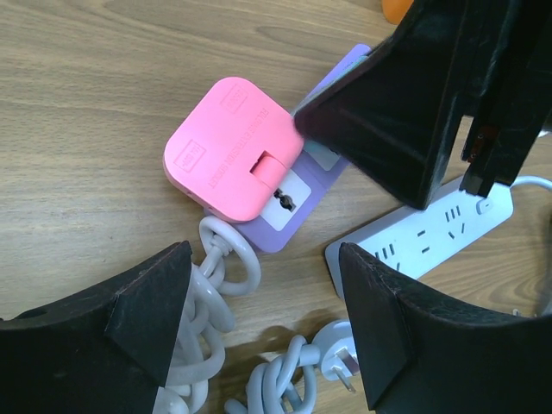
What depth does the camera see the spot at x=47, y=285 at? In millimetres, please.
Looks like 169mm.
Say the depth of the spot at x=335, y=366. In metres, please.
That's 0.203m.
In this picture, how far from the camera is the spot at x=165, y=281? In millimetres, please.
Somewhere near 119mm.
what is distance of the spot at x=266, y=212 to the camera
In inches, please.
Maybe 7.2in.
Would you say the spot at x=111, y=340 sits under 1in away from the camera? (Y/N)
N.
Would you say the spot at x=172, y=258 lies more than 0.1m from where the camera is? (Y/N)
Y.
